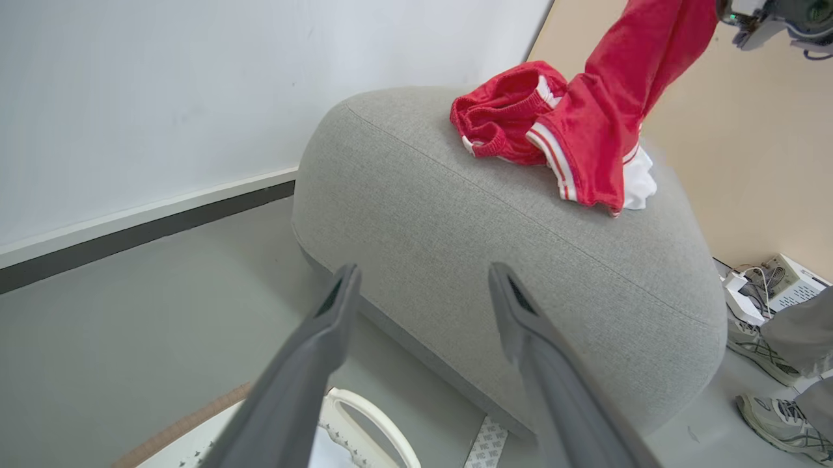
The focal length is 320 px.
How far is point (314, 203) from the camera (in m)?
0.434
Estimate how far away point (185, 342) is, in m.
0.425
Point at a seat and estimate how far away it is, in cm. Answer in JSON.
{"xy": [455, 221], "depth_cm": 34.4}
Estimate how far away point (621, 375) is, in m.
0.309
